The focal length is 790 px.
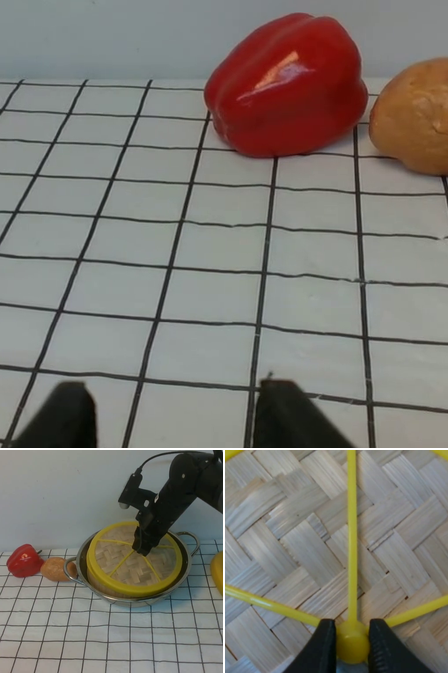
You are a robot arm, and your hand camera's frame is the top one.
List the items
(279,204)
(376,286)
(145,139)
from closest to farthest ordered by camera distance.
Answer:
(376,286), (279,204), (145,139)

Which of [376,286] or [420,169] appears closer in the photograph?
[376,286]

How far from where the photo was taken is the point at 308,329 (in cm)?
35.2

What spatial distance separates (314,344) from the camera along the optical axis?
345 mm

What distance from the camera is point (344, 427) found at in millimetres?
308

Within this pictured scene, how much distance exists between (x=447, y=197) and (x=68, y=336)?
8.57 inches

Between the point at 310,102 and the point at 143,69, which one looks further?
the point at 143,69

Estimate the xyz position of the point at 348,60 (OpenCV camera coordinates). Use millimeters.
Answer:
(68, -90, 448)

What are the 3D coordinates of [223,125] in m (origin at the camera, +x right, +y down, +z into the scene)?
(-0.001, -0.057, 0.462)

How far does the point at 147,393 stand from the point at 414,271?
5.70 inches

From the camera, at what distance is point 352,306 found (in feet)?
1.198

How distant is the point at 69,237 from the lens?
1.332 feet

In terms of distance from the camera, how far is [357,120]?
483 millimetres

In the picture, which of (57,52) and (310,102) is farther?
(57,52)

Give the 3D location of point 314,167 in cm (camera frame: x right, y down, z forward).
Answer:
(5.2, -3.2, 46.2)

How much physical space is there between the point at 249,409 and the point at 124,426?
0.163 feet

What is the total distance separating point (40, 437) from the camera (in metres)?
0.093

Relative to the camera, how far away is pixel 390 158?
46.8cm

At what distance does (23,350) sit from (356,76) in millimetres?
245

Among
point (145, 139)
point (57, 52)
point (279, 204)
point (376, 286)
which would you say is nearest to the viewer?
point (376, 286)

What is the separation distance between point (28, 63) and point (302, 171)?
223mm

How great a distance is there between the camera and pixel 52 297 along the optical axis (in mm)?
367

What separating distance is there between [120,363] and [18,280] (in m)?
0.077
